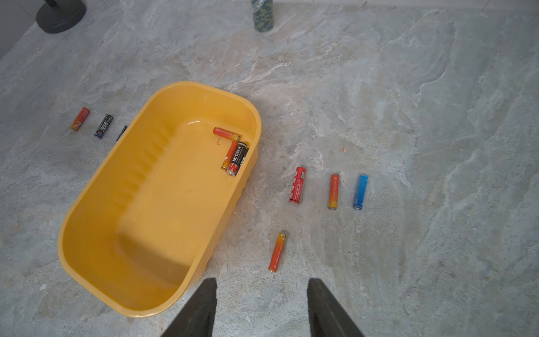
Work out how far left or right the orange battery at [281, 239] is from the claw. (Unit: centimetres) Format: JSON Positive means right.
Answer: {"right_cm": 2.4}
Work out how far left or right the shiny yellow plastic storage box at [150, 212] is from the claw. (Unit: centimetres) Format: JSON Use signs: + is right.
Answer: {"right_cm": -16.1}
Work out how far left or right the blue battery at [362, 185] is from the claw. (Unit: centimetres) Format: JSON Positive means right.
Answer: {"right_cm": 13.0}
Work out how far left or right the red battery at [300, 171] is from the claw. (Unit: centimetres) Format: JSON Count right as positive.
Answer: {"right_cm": 5.2}
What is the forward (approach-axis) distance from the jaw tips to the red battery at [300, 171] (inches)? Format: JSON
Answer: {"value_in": 6.8}
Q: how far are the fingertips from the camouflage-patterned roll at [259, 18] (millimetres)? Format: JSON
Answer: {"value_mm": 422}
